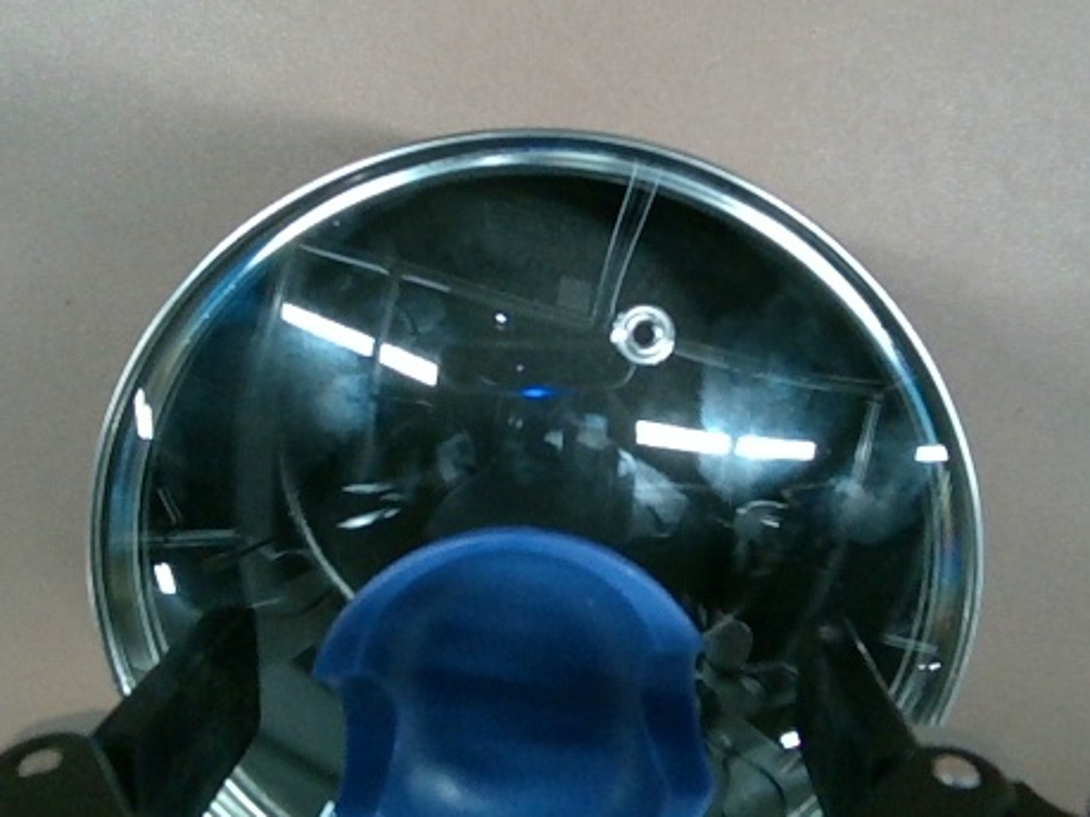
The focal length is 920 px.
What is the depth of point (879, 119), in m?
0.246
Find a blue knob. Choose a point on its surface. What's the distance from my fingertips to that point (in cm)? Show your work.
Where the fingertips would meet: at (529, 667), depth ≈ 16.4 cm
Blue knob: at (509, 713), depth ≈ 13.6 cm
Forward = object depth - fingertip depth = 13.6 - 16.4 = -2.8 cm
Right of the fingertips ≈ -0.1 cm
Down from the fingertips ≈ -0.4 cm
Straight-line distance = √(forward² + right² + down²) = √((-2.8)² + (-0.1)² + (-0.4)²) = 2.8 cm
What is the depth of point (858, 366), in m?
0.178
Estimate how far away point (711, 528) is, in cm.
19.4
